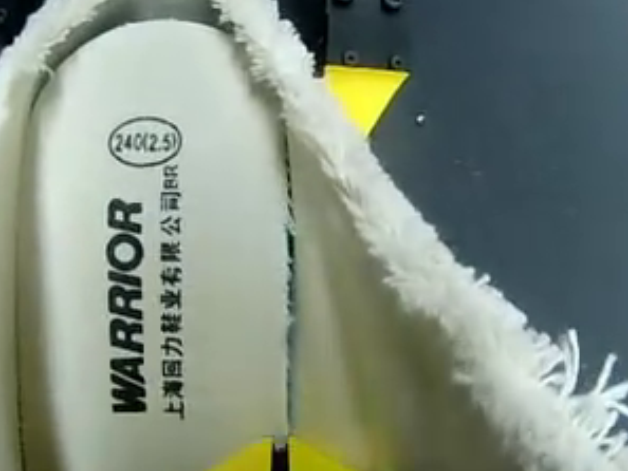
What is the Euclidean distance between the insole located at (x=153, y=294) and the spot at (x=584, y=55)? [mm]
Looks like 195 millimetres.
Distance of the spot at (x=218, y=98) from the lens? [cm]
Around 9.8 centimetres.
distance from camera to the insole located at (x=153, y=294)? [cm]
Maybe 9.3 centimetres.
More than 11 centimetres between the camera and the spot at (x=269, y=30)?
no
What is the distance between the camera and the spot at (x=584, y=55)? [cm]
About 16.2 centimetres from the camera.
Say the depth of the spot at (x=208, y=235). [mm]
About 96 millimetres.
